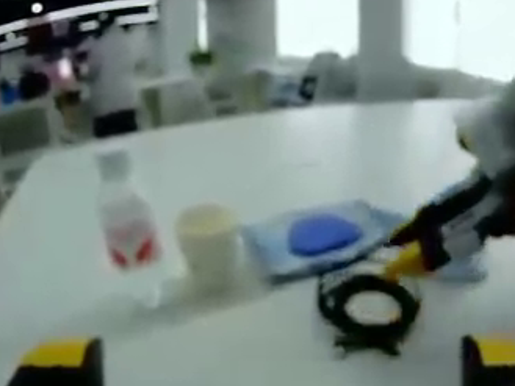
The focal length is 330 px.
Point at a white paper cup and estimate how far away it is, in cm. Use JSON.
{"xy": [207, 227], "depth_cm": 34.5}
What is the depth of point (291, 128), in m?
1.04
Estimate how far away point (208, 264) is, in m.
0.35
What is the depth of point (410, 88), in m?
1.89
